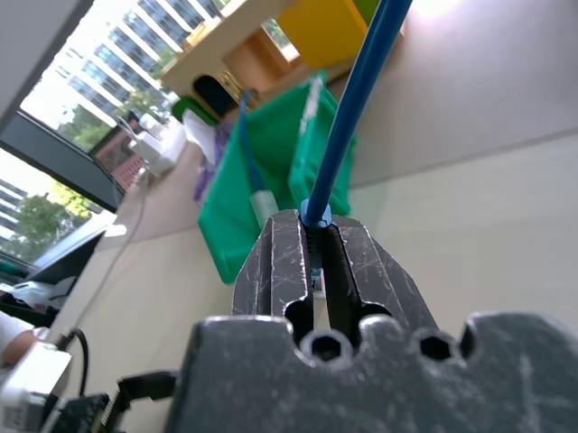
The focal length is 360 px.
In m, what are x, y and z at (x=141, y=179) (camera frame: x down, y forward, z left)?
(-0.076, 0.724, 0.292)

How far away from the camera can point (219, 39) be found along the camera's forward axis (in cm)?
45.4

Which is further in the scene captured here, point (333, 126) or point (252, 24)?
point (252, 24)

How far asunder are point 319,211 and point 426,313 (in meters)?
0.035

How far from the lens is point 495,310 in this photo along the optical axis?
0.627 feet

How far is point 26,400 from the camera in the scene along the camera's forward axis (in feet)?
0.797

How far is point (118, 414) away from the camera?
27.0 centimetres

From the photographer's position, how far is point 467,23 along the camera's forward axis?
0.338 meters

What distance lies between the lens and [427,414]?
1.62 inches

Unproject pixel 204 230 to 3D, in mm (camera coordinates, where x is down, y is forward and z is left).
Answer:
(12, 308, 69)

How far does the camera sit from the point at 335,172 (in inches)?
3.20

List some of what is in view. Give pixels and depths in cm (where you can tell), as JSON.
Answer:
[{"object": "bin", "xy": [226, 225], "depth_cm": 32.4}, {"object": "cable", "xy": [361, 81]}]

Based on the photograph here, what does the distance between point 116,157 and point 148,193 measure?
0.230 metres

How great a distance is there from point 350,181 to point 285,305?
0.904 ft

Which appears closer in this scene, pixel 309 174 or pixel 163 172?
pixel 309 174

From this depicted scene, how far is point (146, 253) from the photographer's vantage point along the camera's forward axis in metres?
0.561

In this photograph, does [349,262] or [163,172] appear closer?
[349,262]
